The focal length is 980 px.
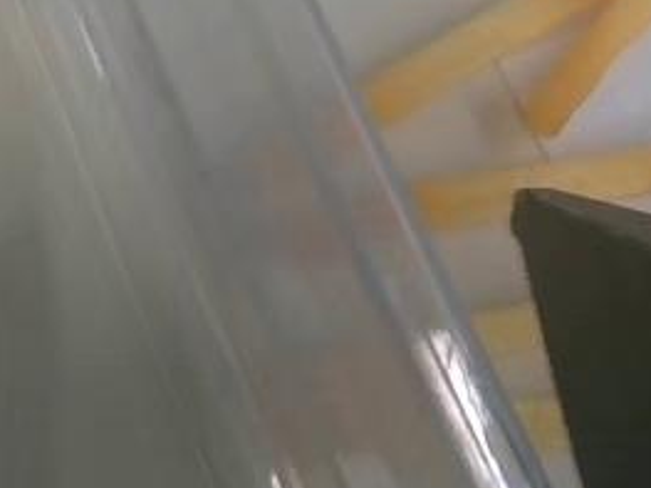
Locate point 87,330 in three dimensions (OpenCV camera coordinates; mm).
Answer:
(-29, 11, 119)

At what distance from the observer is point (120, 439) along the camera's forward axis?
0.383 ft

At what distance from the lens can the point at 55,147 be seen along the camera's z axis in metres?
0.124

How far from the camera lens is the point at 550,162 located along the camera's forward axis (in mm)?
155

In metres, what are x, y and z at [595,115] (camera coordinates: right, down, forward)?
(0.043, -0.021, 0.163)

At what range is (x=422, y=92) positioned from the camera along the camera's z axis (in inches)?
5.55

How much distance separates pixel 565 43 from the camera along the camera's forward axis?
161 millimetres

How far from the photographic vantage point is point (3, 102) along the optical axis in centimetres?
12.4

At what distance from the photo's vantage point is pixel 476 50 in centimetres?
14.6

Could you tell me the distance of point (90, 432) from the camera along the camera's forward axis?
0.116 metres

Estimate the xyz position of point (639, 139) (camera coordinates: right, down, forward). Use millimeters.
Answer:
(50, -17, 163)

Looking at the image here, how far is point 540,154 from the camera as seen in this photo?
15.4 cm
